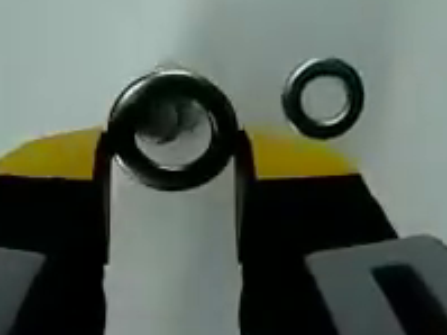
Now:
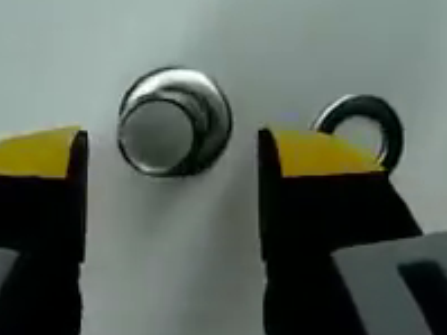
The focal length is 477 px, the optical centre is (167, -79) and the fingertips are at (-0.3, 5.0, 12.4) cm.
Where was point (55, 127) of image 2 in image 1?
[77, 129]
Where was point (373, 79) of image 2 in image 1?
[334, 48]
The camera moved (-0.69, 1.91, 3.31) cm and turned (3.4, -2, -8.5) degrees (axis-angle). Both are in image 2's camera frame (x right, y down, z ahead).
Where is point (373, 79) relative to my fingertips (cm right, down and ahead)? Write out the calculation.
Same point in image 1: (334, 48)
Lens distortion: too large to triangulate
Estimated depth: about 15.4 cm
Right of the camera: about 7.5 cm
Down from the camera: about 5.7 cm
From the fingertips = (right, down, depth) - fingertips = (7.5, 5.7, 15.4) - (-0.3, 5.0, 12.4) = (7.8, 0.7, 3.0) cm
Would closing now pinch that exact spot? no
